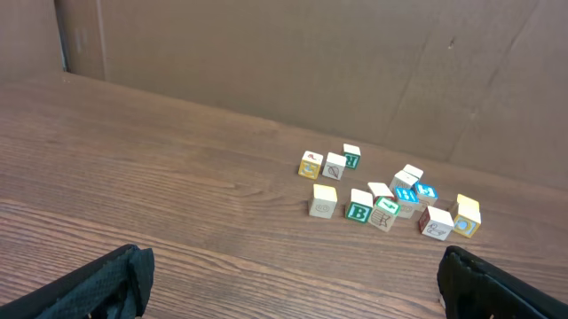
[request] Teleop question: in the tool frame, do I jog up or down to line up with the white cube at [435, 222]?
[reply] Down.
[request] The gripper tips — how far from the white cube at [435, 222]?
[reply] 35.1 cm.
